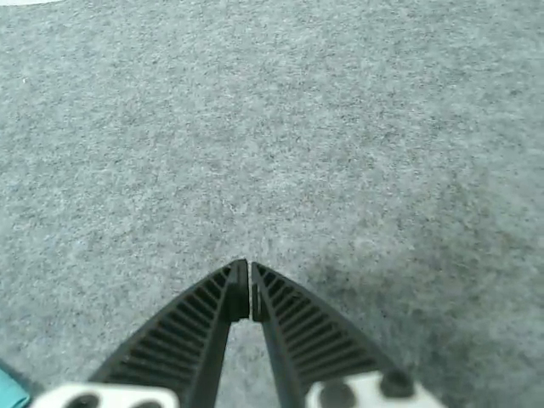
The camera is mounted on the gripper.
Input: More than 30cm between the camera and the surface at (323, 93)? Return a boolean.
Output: False
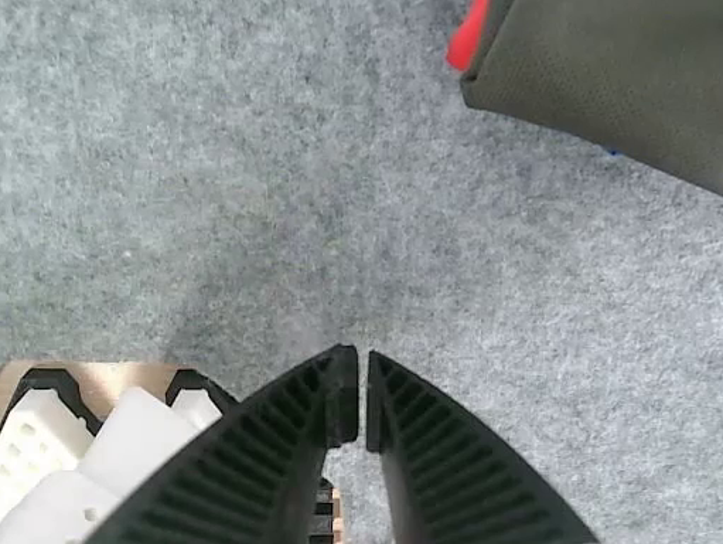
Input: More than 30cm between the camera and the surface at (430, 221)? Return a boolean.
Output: False
